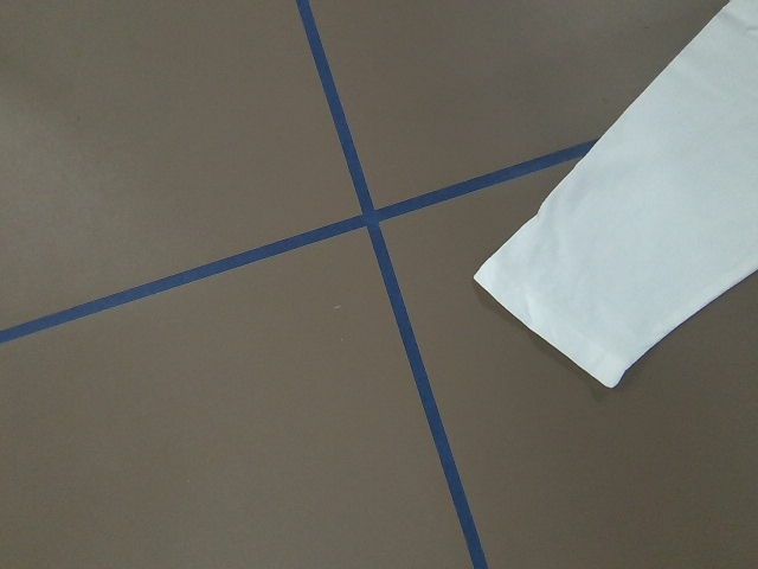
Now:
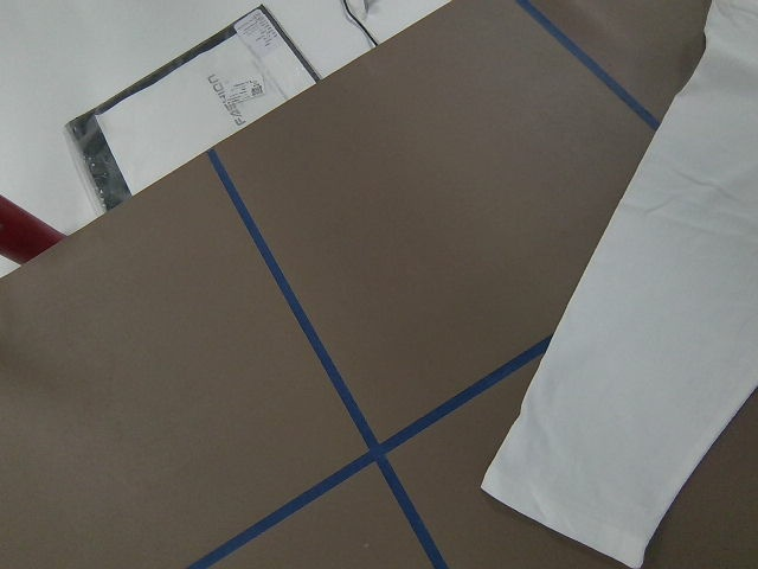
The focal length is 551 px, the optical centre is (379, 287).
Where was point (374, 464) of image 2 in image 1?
[365, 228]
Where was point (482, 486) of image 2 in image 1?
[475, 276]
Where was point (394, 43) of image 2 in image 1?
out of view
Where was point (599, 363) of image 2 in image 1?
[638, 181]
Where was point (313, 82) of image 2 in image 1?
out of view
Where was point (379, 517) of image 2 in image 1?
[358, 282]
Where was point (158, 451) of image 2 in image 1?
[122, 159]
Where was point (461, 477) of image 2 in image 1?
[455, 262]
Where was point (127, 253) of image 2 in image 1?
out of view
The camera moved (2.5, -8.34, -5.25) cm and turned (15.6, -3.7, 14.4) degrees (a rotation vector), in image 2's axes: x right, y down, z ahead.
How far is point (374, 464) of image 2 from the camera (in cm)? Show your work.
Match in image 1: (365, 228)
Lens distortion: small
Without the rotation = (365, 228) rotated by (-15.6, 3.7, -14.4) degrees = (405, 378)
Parallax in y = 378 - 464 = -86 px
Pixels from centre = 378 - 287 = 91 px
Depth = (focal length * move down - pixels from centre * move ahead) / parallax = (551 * (-8.34) - 91 * (-5.25)) / (-86) = (-4595.34 - (-477.75)) / (-86) = -4117.59 / (-86) = 47.9 cm
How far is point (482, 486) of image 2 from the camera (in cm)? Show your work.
Match in image 1: (475, 276)
Lens distortion: small
Without the rotation = (475, 276) rotated by (-15.6, 3.7, -14.4) degrees = (528, 399)
Parallax in y = 399 - 486 = -87 px
Pixels from centre = 399 - 287 = 112 px
Depth = (focal length * move down - pixels from centre * move ahead) / parallax = (551 * (-8.34) - 112 * (-5.25)) / (-87) = (-4595.34 - (-588)) / (-87) = -4007.34 / (-87) = 46.1 cm
